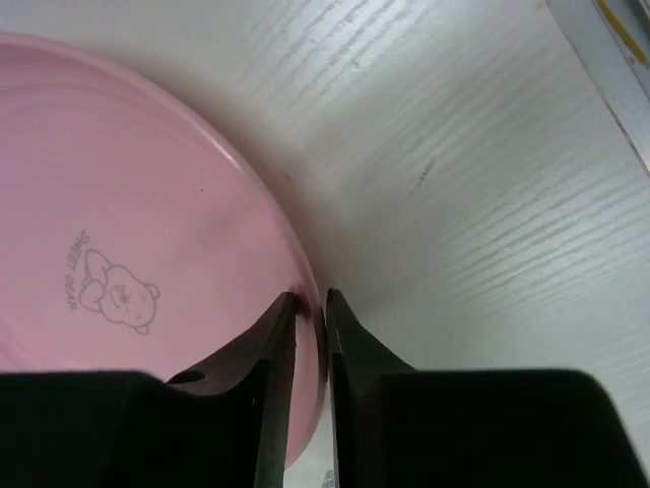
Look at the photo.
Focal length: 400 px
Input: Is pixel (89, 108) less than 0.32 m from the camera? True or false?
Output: true
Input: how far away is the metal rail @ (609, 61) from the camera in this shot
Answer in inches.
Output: The camera is 4 in from the metal rail @ (609, 61).
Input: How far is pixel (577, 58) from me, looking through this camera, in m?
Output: 0.11 m, roughly.
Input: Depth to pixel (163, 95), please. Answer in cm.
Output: Looks like 13 cm.
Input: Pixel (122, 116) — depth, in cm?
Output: 14 cm or so.
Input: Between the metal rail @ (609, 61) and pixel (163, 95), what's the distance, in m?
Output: Approximately 0.14 m.
